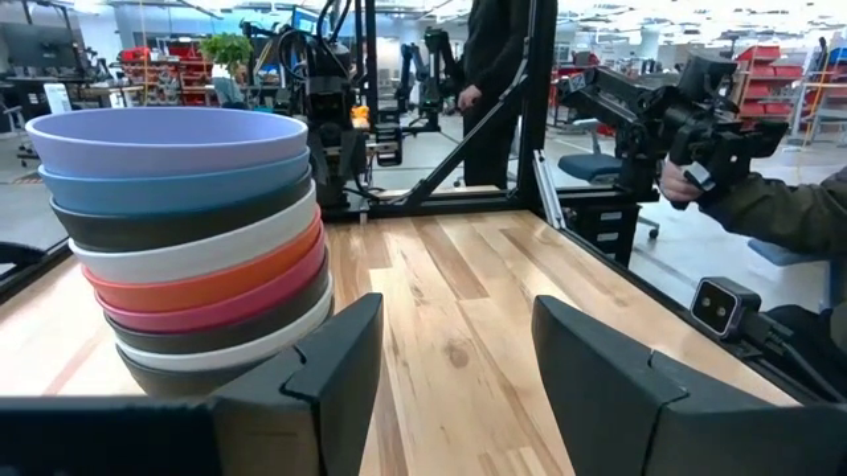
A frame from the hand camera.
Q: Need the left-right offset of the black bowl at [107, 233] wrt the fingertips.
[1] 170 mm right
[2] 170 mm left
A: 2
Q: Distance of the white bowl at [189, 259] from the gripper fingertips?
[1] 96 mm
[2] 324 mm
[3] 177 mm
A: 3
Q: Is the lavender bowl at [136, 147] leftward or rightward of the gripper?
[1] right
[2] left
A: 2
Q: Left/right offset of the blue bowl at [207, 191] with respect to the end effector?
[1] 123 mm left
[2] 123 mm right
A: 1
Q: Say the depth of the blue bowl at [207, 191].
[1] 131 mm
[2] 219 mm
A: 2
Q: how far do I still have to push forward to be even with the lavender bowl at [136, 147]
[1] 104 mm
[2] 57 mm
A: 1
Q: Can you tell how far the black bowl at [107, 233] is from the camera?
[1] 462 mm
[2] 212 mm
A: 2
